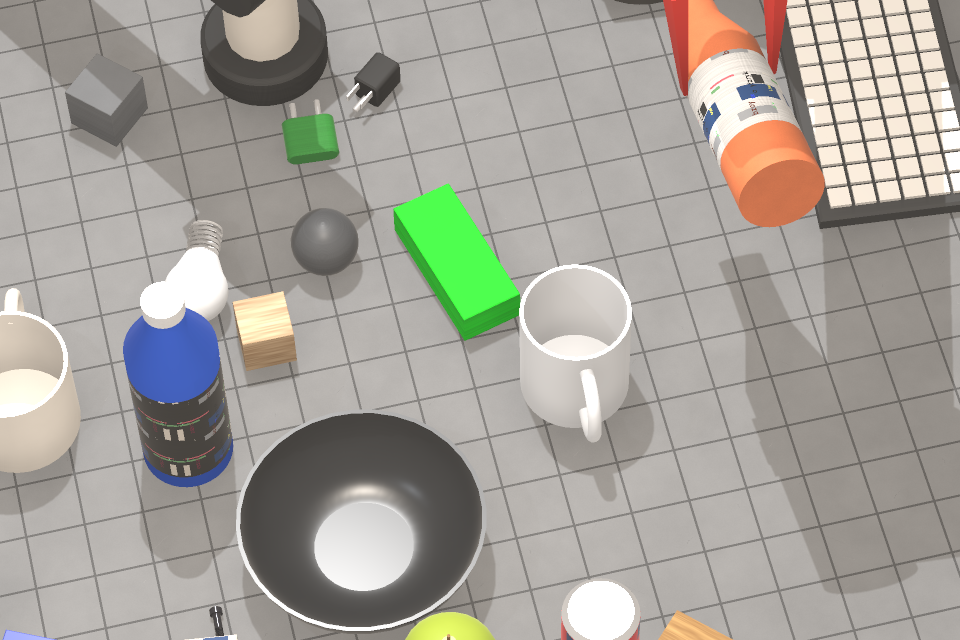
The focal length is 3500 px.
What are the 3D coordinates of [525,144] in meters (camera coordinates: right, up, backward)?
(0.035, 0.136, -2.703)

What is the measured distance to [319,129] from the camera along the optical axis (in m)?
2.695

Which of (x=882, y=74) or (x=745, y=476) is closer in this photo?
(x=745, y=476)

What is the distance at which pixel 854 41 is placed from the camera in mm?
2728

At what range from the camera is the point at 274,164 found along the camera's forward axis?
269.7 centimetres

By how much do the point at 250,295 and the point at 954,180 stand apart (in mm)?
541

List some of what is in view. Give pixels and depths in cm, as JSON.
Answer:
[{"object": "bulb", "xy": [202, 270], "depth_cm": 259.2}, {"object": "mug", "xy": [575, 347], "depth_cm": 260.3}]

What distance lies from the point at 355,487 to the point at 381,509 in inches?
1.03

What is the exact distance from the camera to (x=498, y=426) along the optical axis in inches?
101.31

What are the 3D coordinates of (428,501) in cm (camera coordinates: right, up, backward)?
(-3.7, -13.1, -253.1)

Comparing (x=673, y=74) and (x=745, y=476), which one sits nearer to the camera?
(x=745, y=476)

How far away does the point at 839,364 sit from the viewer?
2.596 metres

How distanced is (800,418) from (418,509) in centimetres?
29.0

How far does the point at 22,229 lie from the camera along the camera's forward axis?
2.669 metres

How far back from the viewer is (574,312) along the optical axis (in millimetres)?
2581

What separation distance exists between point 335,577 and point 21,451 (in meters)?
0.247

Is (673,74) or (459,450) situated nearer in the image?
(459,450)

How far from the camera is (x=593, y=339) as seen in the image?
260.6 cm
